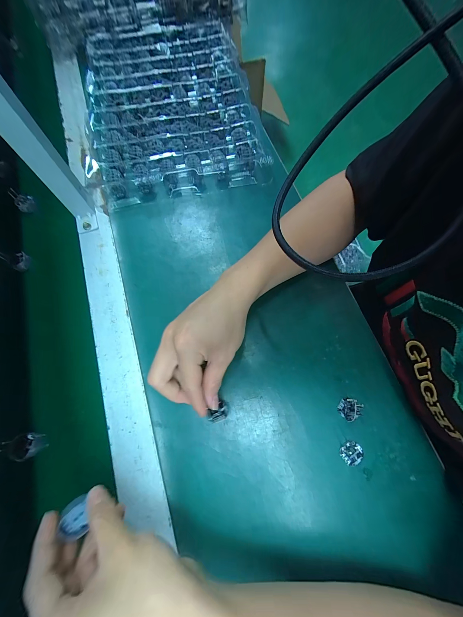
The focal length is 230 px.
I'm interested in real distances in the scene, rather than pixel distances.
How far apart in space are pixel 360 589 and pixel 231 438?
166 mm

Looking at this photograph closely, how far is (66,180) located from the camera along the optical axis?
0.330 metres

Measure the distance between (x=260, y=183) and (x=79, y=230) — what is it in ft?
0.964

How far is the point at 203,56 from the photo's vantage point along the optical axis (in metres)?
0.484

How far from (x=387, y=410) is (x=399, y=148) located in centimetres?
27.3

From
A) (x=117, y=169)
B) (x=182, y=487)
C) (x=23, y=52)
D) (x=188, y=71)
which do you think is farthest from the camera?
(x=23, y=52)

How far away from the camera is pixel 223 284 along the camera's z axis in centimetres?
24.9

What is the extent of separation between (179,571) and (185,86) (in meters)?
0.675

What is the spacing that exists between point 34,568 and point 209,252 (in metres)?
0.353

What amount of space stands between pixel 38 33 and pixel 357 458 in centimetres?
95.3

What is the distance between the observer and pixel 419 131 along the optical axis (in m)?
0.203

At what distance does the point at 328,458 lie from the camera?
0.248 meters

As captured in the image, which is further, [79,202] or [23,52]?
[23,52]

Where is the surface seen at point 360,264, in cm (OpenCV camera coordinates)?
(19.0, -6.2, 34.2)

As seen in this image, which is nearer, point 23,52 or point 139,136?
point 139,136

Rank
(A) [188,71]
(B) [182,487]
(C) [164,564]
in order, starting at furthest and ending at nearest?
1. (A) [188,71]
2. (B) [182,487]
3. (C) [164,564]

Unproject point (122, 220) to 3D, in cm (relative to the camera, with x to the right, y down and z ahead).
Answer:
(-17.2, -13.6, 38.1)

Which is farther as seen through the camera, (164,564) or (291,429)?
(291,429)

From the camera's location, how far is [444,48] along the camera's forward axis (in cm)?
13.9

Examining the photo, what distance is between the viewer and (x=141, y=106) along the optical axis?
0.447 meters

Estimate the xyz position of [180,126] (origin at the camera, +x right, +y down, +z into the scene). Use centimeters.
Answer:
(-8.5, -30.5, 41.6)

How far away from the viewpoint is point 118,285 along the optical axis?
0.337 metres

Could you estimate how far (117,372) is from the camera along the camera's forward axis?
0.959 ft
